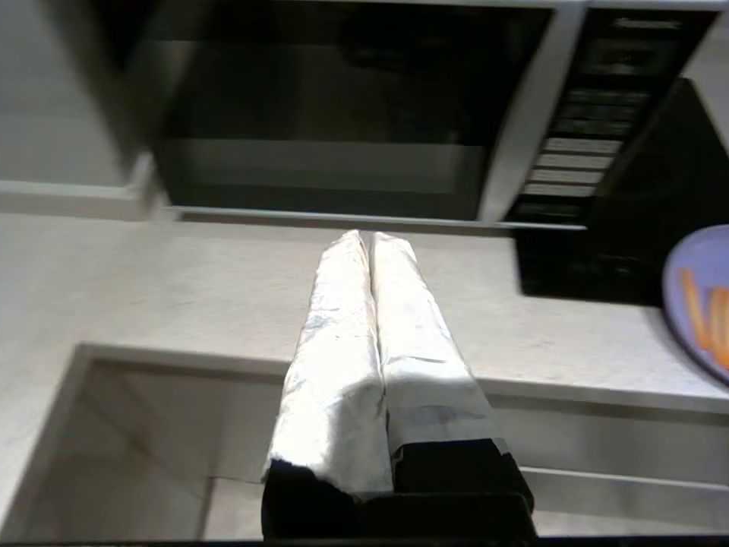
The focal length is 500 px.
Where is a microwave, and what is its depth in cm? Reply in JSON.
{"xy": [421, 111], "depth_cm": 44.3}
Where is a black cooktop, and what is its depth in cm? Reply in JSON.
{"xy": [677, 192], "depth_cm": 59.5}
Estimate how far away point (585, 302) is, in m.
0.527
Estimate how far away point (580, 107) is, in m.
0.428
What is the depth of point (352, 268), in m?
0.113
